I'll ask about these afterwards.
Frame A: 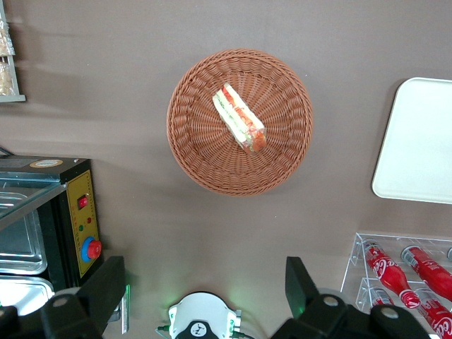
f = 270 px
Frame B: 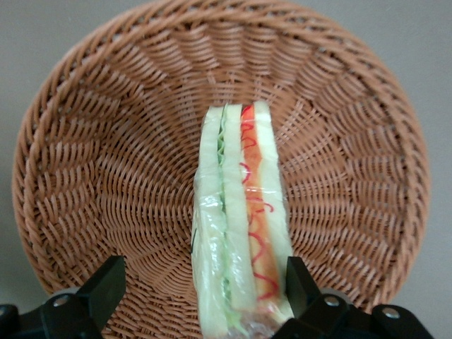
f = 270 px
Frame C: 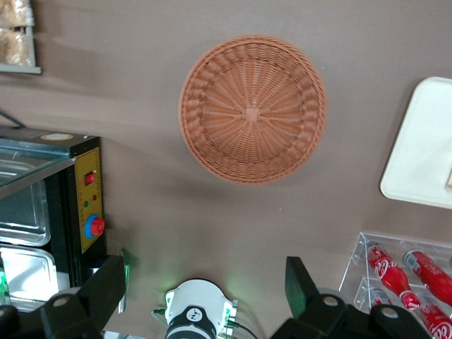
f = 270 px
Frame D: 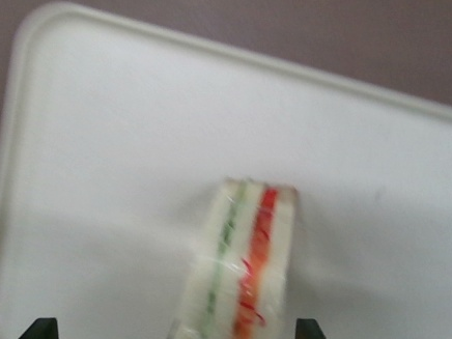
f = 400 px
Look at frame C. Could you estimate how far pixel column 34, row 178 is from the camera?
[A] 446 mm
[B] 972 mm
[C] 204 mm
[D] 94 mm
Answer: [A] 446 mm
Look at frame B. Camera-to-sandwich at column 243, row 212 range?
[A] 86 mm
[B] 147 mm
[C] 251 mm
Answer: [B] 147 mm
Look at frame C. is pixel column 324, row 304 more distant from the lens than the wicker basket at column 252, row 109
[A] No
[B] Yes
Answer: [A] No
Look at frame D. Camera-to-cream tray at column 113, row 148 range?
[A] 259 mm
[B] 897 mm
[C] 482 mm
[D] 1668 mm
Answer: [A] 259 mm
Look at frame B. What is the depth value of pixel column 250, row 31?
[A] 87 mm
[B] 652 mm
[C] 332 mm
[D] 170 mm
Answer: [D] 170 mm
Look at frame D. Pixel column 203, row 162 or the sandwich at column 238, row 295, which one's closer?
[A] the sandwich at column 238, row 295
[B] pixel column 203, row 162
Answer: [A] the sandwich at column 238, row 295
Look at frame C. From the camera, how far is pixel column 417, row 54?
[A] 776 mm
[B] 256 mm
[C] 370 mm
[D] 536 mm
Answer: [D] 536 mm
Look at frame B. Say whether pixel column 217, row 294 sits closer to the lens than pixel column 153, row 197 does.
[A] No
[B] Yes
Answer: [B] Yes
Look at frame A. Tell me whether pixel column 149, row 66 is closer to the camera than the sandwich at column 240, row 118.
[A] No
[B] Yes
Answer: [A] No
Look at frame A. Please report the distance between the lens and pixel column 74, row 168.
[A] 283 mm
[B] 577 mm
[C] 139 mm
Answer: [B] 577 mm
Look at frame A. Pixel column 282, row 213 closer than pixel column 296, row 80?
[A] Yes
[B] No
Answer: [B] No
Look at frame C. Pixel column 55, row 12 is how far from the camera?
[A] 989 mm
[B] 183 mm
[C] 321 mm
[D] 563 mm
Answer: [D] 563 mm
